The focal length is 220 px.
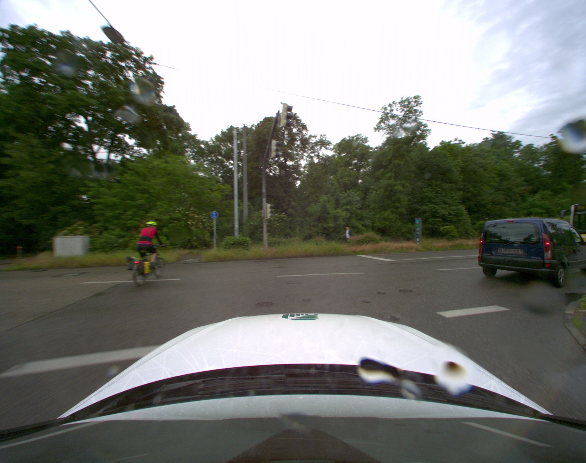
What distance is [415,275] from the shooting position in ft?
23.4

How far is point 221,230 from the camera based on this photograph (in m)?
21.3

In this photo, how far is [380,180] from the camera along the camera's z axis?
22447 mm

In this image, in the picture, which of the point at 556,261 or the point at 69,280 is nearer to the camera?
the point at 556,261

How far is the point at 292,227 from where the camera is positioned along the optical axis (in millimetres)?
22649

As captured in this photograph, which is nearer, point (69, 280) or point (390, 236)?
point (69, 280)

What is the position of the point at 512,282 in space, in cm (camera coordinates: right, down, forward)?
(609, 145, 619)

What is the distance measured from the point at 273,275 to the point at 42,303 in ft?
17.9

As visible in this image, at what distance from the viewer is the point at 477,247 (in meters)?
6.74

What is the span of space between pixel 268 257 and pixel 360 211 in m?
13.3

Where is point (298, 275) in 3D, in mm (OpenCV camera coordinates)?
(62, 1482, 7200)

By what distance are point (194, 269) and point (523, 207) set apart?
36.6 m

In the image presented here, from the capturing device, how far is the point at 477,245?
22.2ft

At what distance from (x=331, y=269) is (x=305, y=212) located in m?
16.7

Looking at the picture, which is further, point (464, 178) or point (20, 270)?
point (464, 178)

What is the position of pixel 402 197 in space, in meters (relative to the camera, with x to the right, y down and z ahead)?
(10.10, -3.11, 20.98)

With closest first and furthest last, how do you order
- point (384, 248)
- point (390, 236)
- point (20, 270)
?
1. point (20, 270)
2. point (384, 248)
3. point (390, 236)

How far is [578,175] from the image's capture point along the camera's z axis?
34.8m

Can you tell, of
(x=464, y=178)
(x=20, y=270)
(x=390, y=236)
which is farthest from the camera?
(x=464, y=178)

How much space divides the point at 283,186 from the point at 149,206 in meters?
12.1

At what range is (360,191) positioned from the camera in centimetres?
2847

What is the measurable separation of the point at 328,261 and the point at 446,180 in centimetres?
2295

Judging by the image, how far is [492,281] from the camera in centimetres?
634
